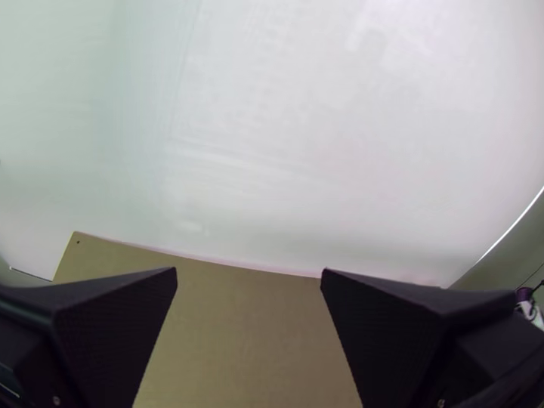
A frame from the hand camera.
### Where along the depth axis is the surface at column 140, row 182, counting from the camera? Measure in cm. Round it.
About 43 cm.

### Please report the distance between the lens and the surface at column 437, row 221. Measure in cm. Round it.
Its depth is about 62 cm.

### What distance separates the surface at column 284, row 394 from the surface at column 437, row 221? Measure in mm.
Estimated: 578 mm.

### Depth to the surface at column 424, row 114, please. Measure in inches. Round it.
It's roughly 16 in from the lens.

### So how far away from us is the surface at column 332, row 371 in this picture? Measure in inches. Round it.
That's 19 in.

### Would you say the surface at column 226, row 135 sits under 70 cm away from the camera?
Yep.

